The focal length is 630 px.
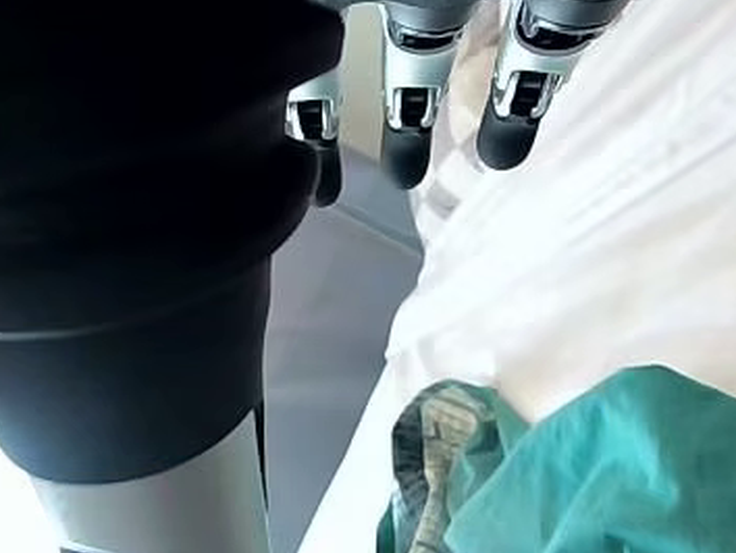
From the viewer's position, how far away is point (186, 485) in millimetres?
73

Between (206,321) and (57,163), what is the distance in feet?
0.068

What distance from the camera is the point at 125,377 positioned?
62mm

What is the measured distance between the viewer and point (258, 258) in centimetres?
6.2

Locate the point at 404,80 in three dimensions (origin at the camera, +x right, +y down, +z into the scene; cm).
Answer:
(1.0, -5.2, 16.4)

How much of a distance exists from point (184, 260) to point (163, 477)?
28mm

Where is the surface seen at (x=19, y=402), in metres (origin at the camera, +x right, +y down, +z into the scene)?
(-0.035, 0.013, 0.062)

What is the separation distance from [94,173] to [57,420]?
2.7 cm

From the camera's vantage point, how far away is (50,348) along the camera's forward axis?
5.8cm

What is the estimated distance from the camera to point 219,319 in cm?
6.4

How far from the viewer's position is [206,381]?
6.7 cm

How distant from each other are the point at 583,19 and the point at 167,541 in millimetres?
108

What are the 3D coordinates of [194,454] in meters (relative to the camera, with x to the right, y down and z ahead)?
(-0.019, 0.020, 0.071)

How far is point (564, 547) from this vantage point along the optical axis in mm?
266

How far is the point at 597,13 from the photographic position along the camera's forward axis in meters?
0.111

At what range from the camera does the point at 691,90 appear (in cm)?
45.8

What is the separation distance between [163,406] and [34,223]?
0.075ft
